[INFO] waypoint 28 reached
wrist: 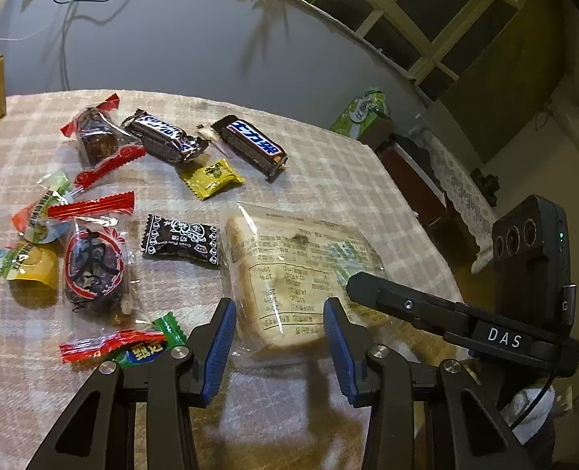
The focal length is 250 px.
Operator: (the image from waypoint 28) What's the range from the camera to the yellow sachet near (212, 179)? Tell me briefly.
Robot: It's roughly 0.183 meters from the lens.
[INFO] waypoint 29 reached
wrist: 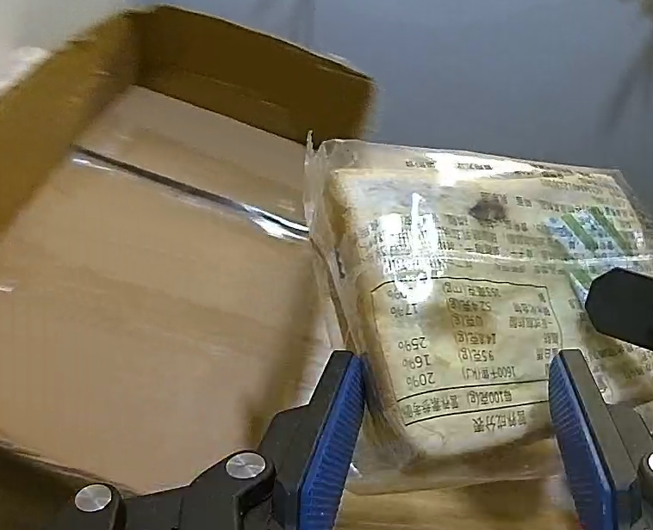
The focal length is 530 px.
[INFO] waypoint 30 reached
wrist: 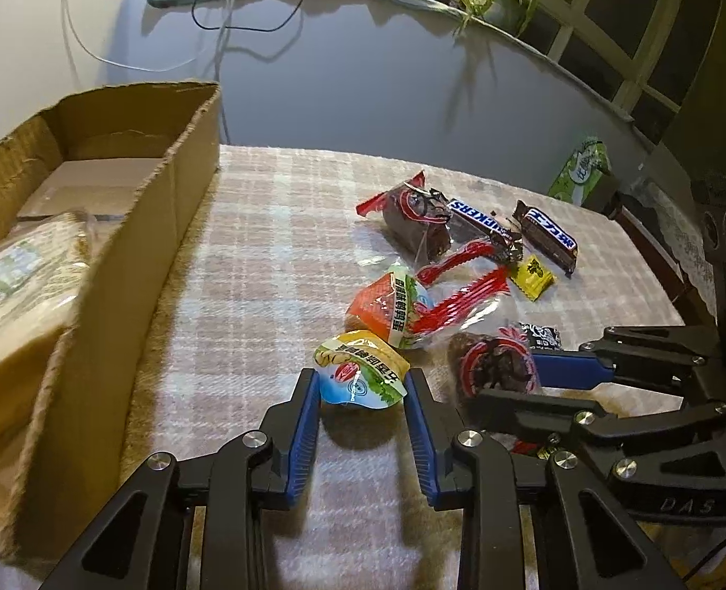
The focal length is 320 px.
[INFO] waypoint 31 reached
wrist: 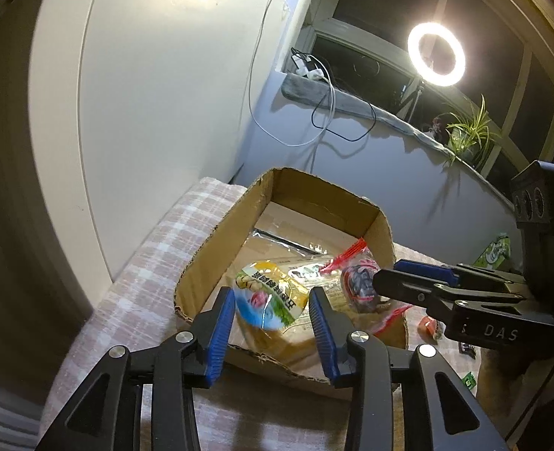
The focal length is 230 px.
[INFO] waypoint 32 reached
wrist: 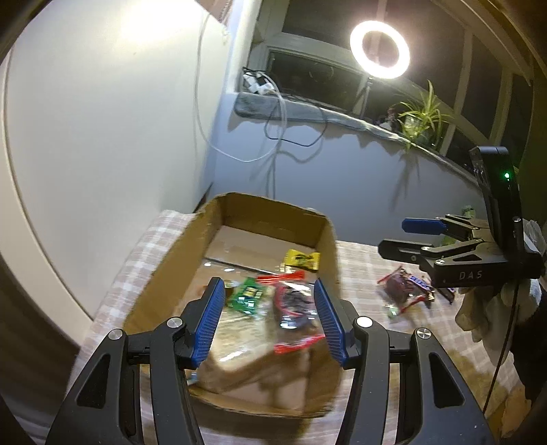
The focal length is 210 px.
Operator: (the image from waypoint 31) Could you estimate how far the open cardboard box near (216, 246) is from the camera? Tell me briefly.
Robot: Around 0.187 meters.
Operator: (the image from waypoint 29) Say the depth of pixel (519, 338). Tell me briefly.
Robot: 0.120 meters.
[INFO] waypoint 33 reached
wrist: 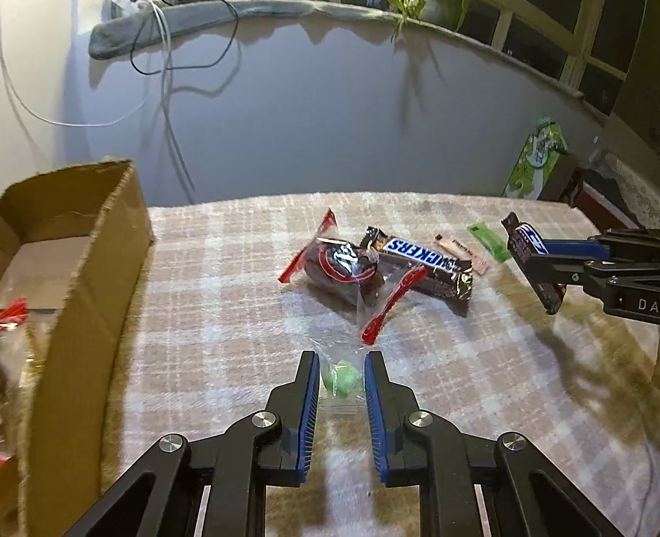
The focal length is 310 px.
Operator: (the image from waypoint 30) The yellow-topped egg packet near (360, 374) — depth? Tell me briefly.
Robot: 0.111 meters from the camera.
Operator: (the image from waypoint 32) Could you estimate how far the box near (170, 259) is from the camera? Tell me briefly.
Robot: Close to 0.193 meters.
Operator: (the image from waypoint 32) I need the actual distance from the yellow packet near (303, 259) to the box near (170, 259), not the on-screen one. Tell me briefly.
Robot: Looks like 0.174 meters.
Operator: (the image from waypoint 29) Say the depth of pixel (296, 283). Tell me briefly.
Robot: About 0.265 meters from the camera.
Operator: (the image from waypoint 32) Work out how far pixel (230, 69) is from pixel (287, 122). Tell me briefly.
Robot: It's about 0.252 meters.
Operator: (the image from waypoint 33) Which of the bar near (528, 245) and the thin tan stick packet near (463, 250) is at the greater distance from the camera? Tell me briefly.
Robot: The thin tan stick packet is deeper.
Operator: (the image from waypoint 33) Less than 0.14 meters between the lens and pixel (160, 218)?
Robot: no
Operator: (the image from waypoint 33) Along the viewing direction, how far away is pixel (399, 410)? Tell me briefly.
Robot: Depth: 0.083 meters.
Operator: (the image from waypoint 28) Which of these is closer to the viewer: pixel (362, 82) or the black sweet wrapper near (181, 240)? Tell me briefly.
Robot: The black sweet wrapper near (181, 240) is nearer.
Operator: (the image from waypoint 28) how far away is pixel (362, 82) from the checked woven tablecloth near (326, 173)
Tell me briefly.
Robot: Best guess: 0.692 meters.
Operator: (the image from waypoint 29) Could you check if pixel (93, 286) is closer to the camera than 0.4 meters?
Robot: yes
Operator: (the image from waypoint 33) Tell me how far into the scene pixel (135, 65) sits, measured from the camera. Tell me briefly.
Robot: Looks like 0.394 meters.
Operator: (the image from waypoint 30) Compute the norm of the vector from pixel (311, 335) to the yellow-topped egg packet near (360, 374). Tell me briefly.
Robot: Around 0.044 meters, point to point.
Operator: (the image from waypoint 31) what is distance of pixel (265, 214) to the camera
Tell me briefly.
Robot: Maybe 0.314 meters.
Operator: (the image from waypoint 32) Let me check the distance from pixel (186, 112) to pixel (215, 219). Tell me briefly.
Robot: Around 0.242 meters.
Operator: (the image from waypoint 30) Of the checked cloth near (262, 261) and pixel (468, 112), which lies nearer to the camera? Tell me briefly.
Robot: The checked cloth near (262, 261) is the nearer one.
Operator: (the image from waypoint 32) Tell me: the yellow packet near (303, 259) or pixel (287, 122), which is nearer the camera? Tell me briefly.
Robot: Pretty sure it's the yellow packet near (303, 259).
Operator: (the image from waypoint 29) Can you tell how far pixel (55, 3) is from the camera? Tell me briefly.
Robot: Approximately 0.380 meters.
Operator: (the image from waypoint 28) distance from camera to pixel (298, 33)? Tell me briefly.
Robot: Looks like 0.532 meters.
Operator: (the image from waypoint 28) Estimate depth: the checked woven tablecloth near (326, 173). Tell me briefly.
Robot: Around 0.291 meters.
